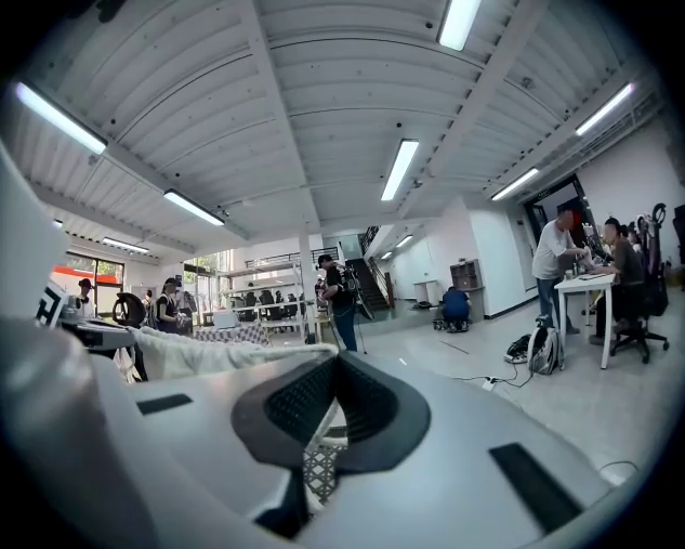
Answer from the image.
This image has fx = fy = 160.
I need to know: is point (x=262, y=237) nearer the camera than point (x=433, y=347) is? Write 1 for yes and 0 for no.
0

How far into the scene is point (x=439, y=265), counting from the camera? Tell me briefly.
Point (x=439, y=265) sits about 4.22 m away.

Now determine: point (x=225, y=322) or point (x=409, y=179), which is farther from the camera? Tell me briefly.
The farther one is point (x=409, y=179).

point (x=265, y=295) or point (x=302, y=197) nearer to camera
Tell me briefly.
point (x=302, y=197)

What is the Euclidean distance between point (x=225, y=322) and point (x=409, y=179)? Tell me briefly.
Best guess: 3.79 m.

